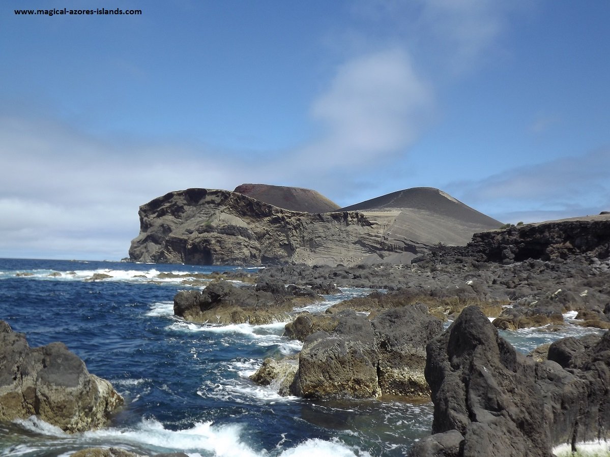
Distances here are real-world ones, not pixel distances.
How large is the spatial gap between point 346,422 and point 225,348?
24.0 feet

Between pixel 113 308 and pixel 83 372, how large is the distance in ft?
59.7

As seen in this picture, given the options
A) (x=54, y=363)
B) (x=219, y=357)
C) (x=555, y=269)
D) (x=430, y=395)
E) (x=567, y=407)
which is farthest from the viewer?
(x=555, y=269)

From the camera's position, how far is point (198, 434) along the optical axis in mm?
7260

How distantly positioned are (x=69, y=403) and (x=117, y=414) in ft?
3.65

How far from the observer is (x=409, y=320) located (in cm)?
1023

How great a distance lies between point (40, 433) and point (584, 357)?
879 centimetres

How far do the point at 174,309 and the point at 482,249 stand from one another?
144 feet

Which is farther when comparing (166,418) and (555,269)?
(555,269)

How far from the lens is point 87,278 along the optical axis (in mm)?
50860

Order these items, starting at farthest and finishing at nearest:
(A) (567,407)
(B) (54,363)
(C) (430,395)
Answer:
1. (C) (430,395)
2. (B) (54,363)
3. (A) (567,407)

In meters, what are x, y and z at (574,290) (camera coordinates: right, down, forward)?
(13.89, 3.18, 22.88)

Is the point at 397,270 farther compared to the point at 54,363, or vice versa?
the point at 397,270

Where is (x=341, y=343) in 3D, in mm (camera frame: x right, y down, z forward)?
(774, 2433, 9375)

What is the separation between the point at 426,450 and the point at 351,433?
2.69 meters

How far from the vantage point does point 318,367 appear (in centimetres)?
917

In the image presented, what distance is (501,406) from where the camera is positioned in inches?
212

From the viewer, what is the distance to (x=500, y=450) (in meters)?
4.59

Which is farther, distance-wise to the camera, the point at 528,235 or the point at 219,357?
the point at 528,235

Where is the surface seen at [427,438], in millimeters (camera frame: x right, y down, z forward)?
(1349, 2318, 4879)

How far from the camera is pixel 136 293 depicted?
113 feet

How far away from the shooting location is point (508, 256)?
49.1 meters

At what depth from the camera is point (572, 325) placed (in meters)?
17.3
